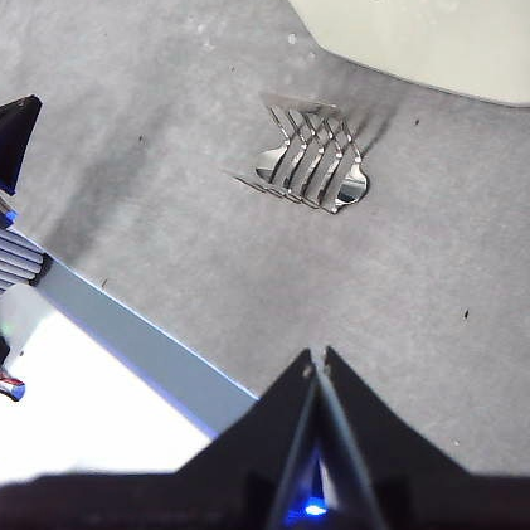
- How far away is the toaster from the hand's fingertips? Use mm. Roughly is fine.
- 282 mm
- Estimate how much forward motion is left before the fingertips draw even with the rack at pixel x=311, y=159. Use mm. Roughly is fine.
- 390 mm
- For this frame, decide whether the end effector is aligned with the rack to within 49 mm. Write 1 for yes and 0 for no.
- 1
